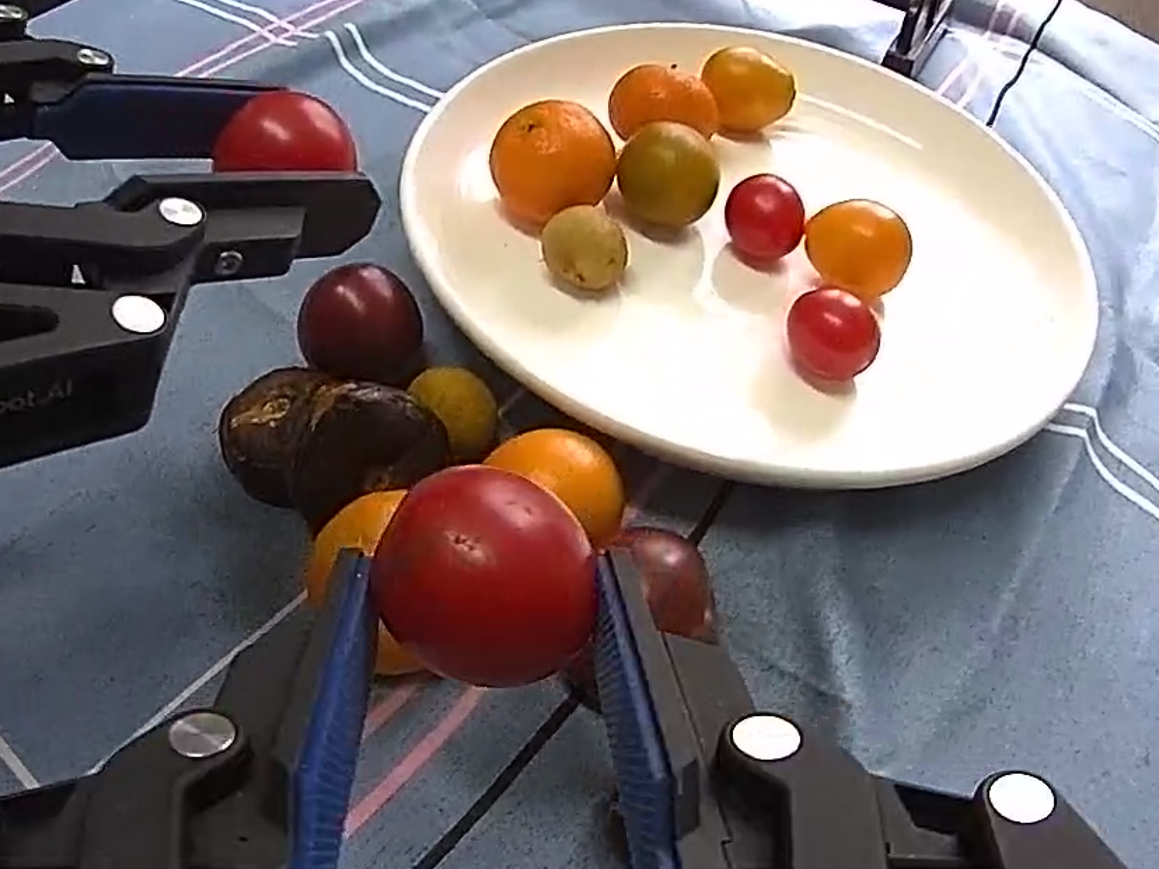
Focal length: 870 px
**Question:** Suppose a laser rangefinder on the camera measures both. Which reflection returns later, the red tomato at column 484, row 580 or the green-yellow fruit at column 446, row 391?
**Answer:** the green-yellow fruit

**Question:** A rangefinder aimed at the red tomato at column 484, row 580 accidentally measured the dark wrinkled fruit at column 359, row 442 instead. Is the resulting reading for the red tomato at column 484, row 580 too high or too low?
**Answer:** too high

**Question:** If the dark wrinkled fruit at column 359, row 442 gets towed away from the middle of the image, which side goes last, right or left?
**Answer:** right

